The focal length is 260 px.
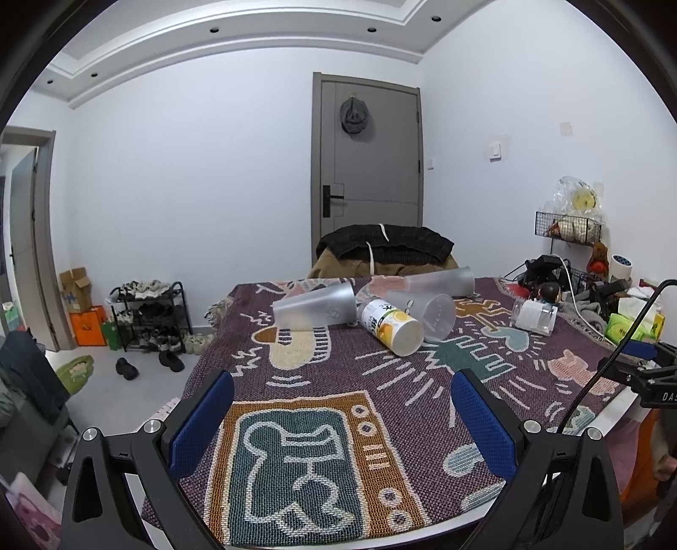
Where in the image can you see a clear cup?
[427, 315]

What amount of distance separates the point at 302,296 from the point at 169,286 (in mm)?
1623

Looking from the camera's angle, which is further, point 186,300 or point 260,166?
point 186,300

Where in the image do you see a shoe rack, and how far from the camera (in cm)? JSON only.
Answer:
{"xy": [148, 315], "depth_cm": 154.5}

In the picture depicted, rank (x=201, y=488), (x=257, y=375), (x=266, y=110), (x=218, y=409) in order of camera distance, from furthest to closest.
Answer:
(x=266, y=110), (x=257, y=375), (x=201, y=488), (x=218, y=409)

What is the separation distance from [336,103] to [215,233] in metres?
1.315

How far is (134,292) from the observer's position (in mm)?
1438

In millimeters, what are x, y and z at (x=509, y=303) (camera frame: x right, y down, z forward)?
(466, 28, 614)

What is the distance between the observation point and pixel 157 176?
1.447 meters

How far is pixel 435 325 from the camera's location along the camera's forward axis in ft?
1.415

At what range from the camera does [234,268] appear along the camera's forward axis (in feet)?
5.925

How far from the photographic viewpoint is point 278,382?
334 mm

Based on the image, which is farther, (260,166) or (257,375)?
(260,166)

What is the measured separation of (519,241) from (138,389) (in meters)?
2.332

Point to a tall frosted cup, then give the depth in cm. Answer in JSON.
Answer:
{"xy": [440, 281], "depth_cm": 64.7}

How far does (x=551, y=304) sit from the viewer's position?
20.94 inches

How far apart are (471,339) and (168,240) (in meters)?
1.997

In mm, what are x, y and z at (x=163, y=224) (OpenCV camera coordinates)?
(-1326, -522, 1573)

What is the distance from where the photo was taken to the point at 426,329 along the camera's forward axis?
0.423m

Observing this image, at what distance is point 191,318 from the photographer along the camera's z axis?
183.2 cm

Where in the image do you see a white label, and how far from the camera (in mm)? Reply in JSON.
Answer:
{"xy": [534, 315], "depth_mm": 429}
